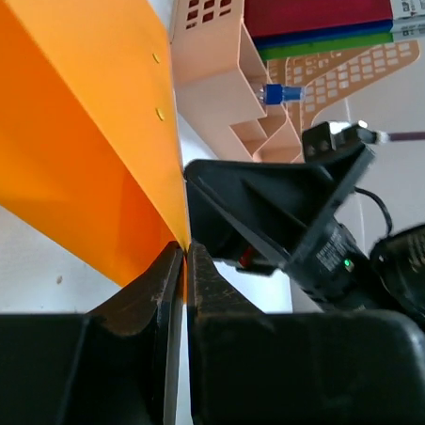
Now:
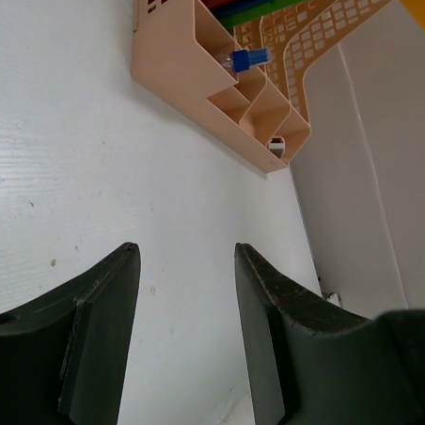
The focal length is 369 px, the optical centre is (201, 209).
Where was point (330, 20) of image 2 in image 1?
[345, 72]
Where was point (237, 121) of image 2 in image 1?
[251, 153]
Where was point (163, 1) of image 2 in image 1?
[204, 20]
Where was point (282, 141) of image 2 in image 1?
hidden
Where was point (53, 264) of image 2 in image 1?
[59, 281]
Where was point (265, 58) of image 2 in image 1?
[298, 96]
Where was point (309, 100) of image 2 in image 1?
hidden
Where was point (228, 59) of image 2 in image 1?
[261, 90]
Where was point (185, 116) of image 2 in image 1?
[202, 139]
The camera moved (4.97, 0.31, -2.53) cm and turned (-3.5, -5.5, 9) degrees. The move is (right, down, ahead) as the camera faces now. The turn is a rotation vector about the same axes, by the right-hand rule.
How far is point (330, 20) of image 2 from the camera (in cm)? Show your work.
Match in image 1: (345, 72)
Lens distortion: small
Corrected for the turn = (345, 72) rotated by (3.5, 5.5, -9) degrees = (365, 14)
Shift in x = 365 - 330 = 35 px
Pixels from centre = 365 - 201 = 164 px
Depth = (focal length × move right - pixels from centre × move ahead) / shift = (369 × 4.97 - 164 × (-2.53)) / 35 = (1833.93 - (-414.92)) / 35 = 2248.85 / 35 = 64.3 cm
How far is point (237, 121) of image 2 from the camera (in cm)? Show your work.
Match in image 1: (251, 153)
Lens distortion: small
Corrected for the turn = (251, 153) rotated by (3.5, 5.5, -9) degrees = (277, 118)
Shift in x = 277 - 237 = 40 px
Pixels from centre = 277 - 201 = 76 px
Depth = (focal length × move right - pixels from centre × move ahead) / shift = (369 × 4.97 - 76 × (-2.53)) / 40 = (1833.93 - (-192.28)) / 40 = 2026.21 / 40 = 50.7 cm
